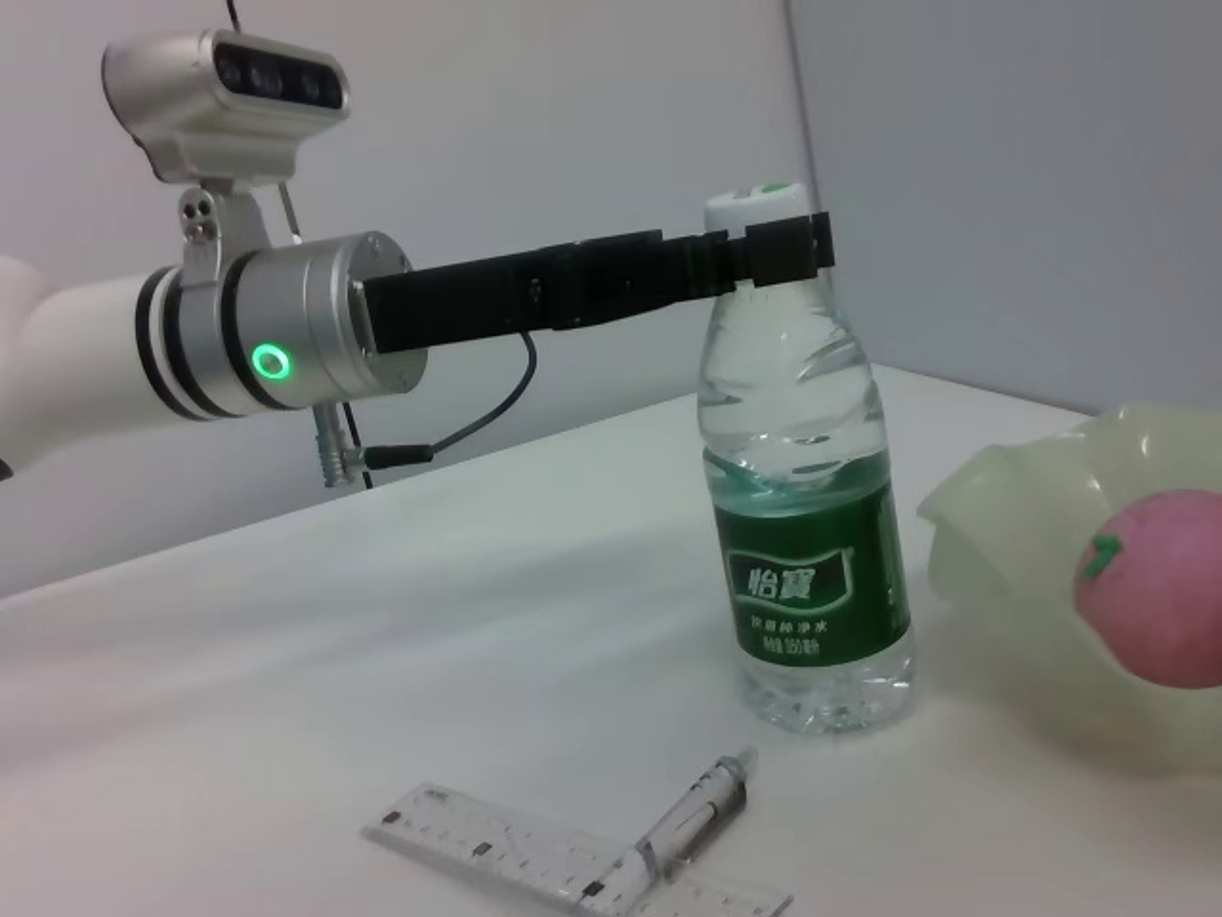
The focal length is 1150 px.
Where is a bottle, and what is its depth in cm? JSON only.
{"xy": [791, 409], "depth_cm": 35.3}
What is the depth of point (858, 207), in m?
0.781
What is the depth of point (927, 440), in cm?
64.4
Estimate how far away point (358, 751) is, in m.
0.434
